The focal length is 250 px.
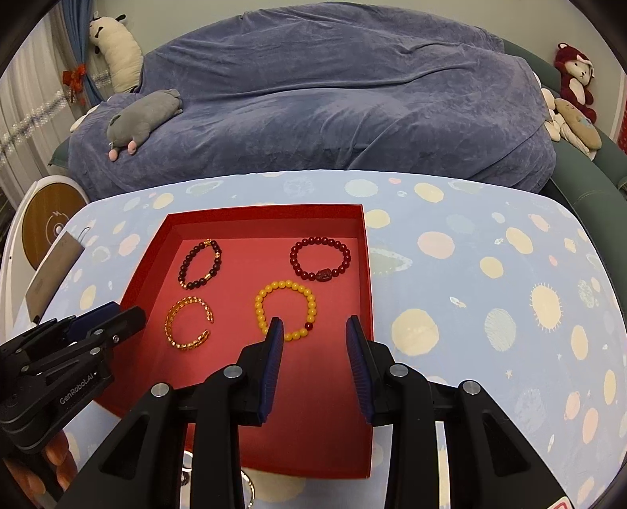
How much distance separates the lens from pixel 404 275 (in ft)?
0.812

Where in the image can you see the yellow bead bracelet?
(285, 309)

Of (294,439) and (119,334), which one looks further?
(294,439)

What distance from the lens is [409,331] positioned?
0.209 meters

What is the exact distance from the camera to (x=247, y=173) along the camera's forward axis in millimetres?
801

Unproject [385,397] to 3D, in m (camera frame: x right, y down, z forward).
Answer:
(0.023, 0.045, 0.067)

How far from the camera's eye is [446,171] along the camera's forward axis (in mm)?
728

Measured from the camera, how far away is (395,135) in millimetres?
690

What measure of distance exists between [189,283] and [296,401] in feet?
0.567

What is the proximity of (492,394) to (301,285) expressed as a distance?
22.5cm

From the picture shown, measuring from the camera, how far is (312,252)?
27.5 centimetres

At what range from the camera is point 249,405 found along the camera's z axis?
0.064 metres

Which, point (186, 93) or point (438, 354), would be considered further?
point (186, 93)

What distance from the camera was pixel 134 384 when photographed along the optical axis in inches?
7.15

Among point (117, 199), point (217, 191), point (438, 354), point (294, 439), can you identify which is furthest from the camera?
point (117, 199)

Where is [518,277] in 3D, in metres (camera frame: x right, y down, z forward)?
(0.258, 0.025, 0.229)

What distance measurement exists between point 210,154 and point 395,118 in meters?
0.634

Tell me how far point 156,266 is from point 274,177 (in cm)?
22.9
